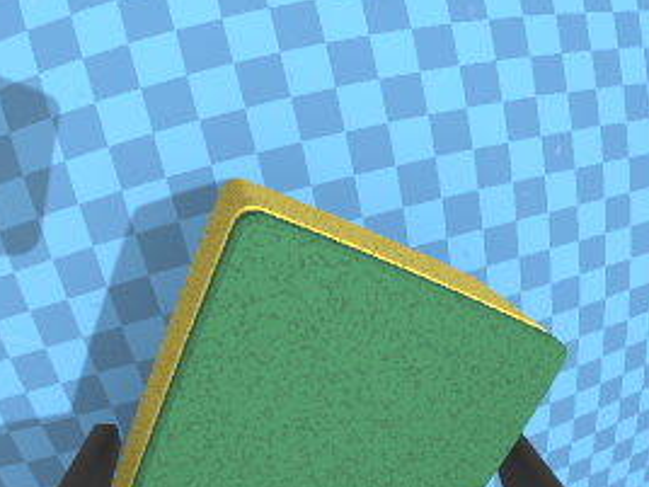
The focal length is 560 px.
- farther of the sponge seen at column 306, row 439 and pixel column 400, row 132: pixel column 400, row 132
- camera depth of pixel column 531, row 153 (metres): 0.132
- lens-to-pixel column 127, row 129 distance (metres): 0.110
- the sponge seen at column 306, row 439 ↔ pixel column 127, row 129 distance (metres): 0.072
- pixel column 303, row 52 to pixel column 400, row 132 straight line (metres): 0.028
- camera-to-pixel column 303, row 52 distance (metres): 0.114
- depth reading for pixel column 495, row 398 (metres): 0.099
